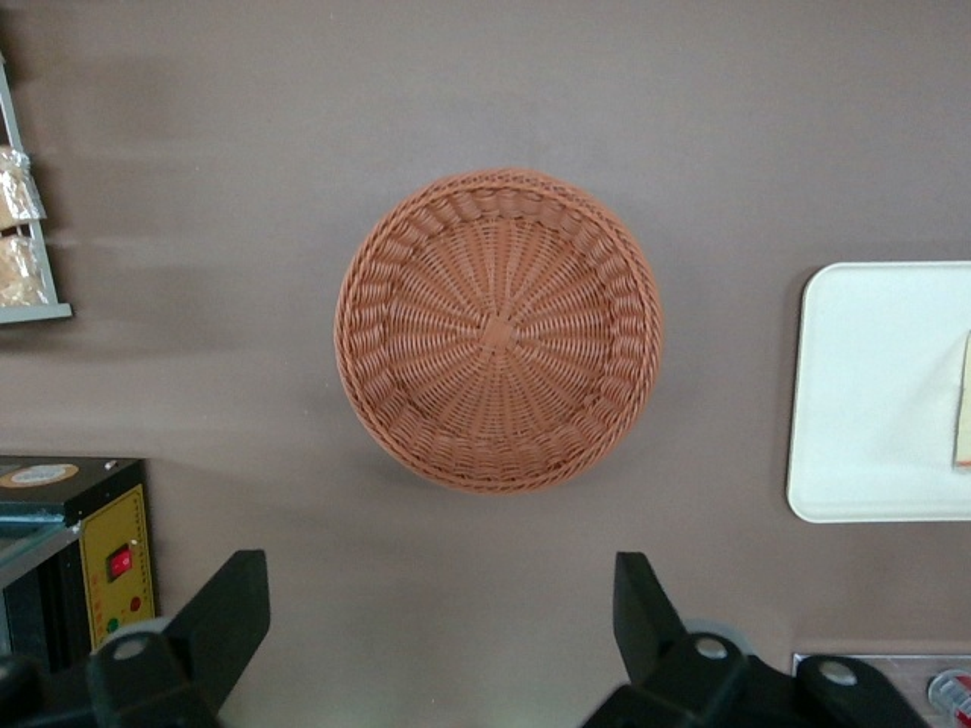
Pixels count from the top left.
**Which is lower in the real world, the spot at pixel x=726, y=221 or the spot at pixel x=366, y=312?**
The spot at pixel x=726, y=221

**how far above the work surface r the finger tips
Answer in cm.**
~42.7cm

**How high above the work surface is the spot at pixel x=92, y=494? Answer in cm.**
~8.7cm

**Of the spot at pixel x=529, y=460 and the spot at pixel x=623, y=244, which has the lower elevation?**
The spot at pixel x=529, y=460

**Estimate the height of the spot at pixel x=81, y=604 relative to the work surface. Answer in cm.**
~11.7cm

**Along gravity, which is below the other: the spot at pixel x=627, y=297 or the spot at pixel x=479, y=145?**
The spot at pixel x=479, y=145

